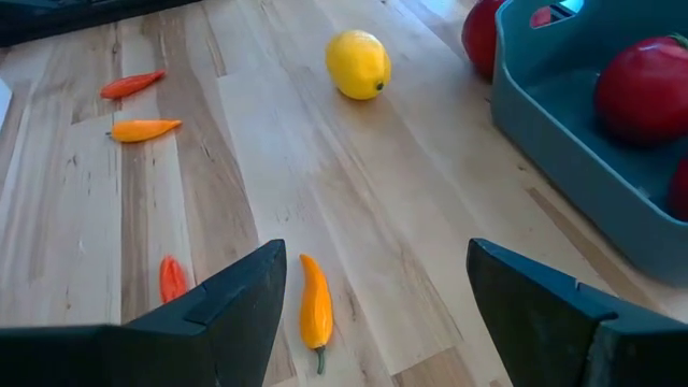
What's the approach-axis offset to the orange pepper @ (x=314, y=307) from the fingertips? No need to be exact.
About 0.06 meters along the axis.
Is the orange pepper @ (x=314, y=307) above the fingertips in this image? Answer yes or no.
No.
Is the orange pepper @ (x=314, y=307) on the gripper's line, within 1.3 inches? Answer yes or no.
No.
